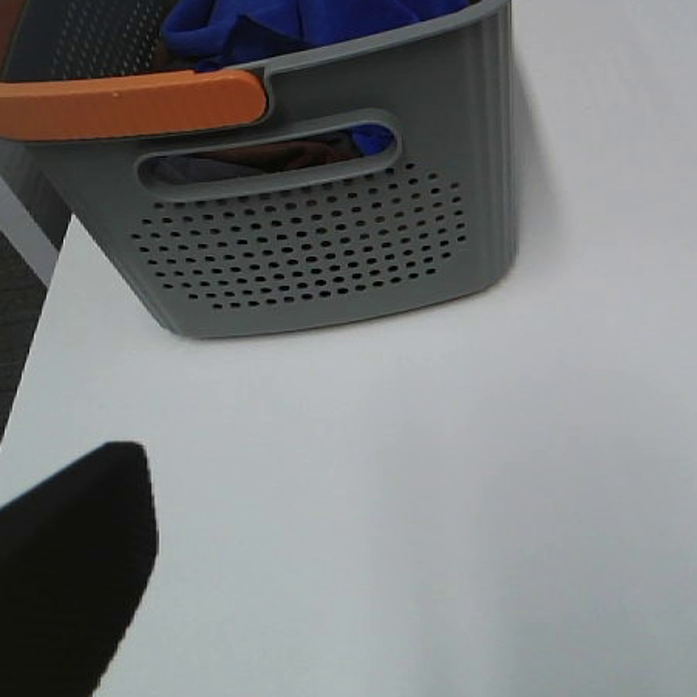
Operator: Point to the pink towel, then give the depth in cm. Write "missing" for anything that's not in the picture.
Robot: missing
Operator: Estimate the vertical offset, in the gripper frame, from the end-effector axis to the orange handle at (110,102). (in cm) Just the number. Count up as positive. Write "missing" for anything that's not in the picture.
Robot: 3.4
